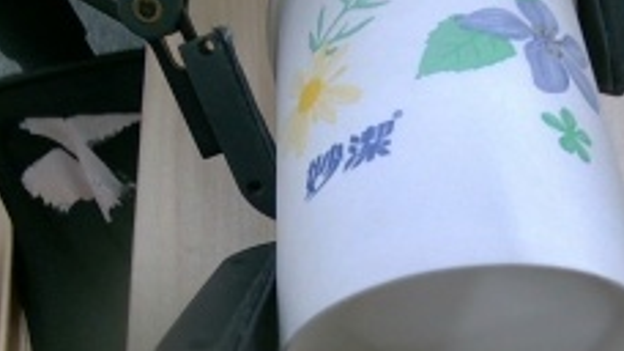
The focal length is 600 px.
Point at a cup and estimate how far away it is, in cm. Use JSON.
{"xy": [472, 324], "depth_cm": 6.7}
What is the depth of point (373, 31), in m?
0.074
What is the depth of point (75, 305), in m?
0.261
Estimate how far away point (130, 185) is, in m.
0.294
